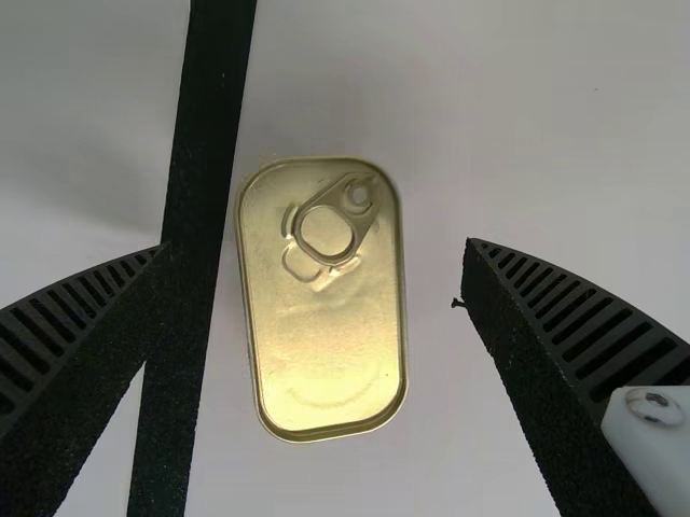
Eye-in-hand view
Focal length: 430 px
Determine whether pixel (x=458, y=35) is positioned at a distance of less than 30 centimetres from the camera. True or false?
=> True.
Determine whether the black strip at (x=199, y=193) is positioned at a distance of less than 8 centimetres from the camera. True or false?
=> False.
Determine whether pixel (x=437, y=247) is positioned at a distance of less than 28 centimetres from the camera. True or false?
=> True.
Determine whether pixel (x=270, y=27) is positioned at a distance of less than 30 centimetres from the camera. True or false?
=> True.
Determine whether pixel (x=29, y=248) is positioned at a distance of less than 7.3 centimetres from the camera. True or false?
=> False.
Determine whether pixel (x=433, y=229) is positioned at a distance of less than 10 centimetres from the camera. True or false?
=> False.
